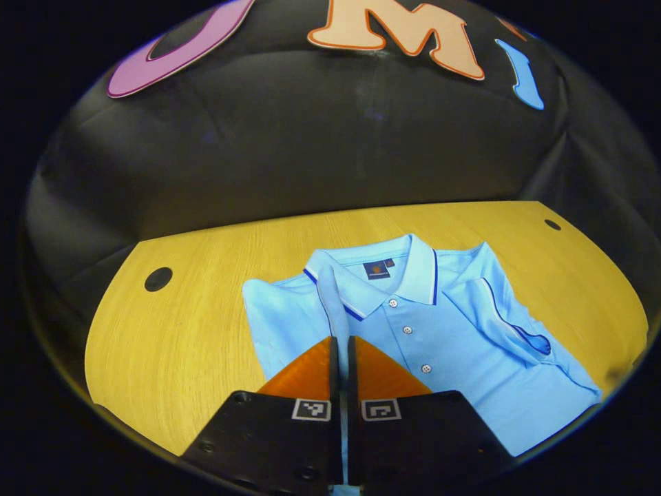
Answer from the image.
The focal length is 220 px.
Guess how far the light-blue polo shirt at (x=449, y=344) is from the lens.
Looks like 16.1cm.
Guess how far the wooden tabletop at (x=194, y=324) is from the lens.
Looks like 19.1cm.
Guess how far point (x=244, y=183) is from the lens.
Looks like 29.7cm.
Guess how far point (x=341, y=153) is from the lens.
Looks like 29.3cm.
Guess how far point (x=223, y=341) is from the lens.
Looks like 17.7cm.
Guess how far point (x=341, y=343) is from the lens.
Looks like 13.1cm.
